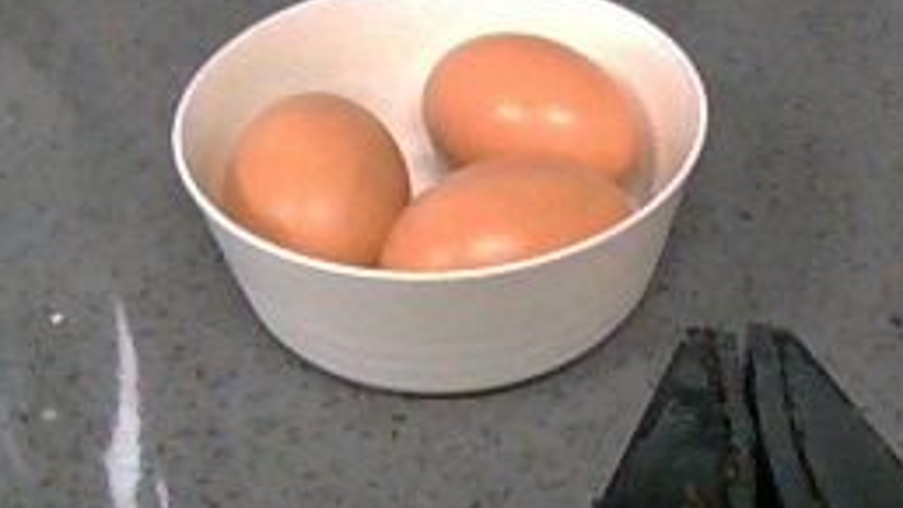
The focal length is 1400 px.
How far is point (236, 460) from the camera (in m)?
0.286
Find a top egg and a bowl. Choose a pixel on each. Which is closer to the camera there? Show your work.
Top egg: pixel (505, 92), depth ~ 33.2 cm
Bowl: pixel (491, 327), depth ~ 27.9 cm
Depths: 27.9 < 33.2
Closer to the camera: bowl
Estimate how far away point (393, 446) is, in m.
0.290
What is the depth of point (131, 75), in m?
0.410
